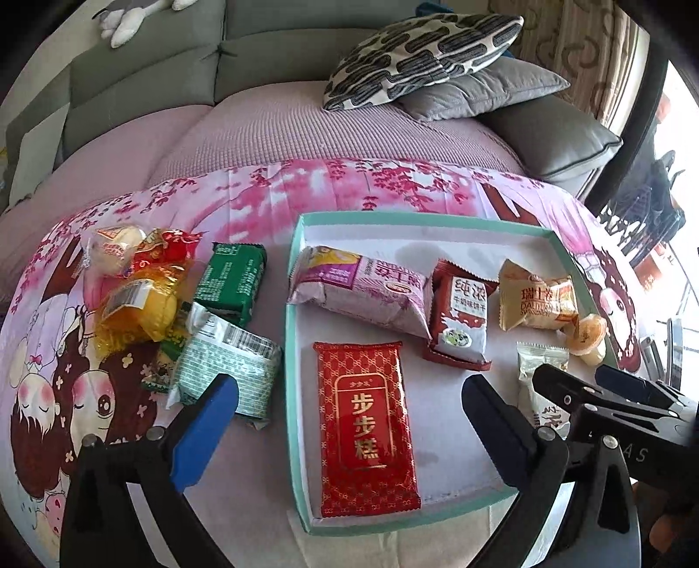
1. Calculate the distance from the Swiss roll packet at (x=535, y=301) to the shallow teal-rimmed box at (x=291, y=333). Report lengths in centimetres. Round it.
approx 18 centimetres
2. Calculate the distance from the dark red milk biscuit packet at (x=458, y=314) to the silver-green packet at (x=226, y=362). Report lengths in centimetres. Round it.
approx 15 centimetres
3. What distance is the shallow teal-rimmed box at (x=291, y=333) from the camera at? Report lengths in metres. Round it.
The shallow teal-rimmed box at (x=291, y=333) sits about 0.16 metres away.
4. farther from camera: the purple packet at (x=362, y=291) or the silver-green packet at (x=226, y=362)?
The purple packet is farther.
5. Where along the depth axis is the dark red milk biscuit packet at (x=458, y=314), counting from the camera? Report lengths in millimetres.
That's 172 millimetres.
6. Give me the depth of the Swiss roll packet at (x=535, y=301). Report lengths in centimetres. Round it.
It's about 17 centimetres away.
